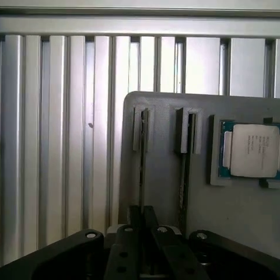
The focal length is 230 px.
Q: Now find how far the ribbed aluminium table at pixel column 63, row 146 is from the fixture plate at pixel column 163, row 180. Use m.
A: 0.093m
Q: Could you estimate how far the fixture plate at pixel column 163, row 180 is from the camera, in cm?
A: 19.9cm
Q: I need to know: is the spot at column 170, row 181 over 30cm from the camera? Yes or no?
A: no
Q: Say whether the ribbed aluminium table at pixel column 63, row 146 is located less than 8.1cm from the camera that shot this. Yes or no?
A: no
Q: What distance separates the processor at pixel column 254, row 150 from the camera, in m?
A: 0.189m
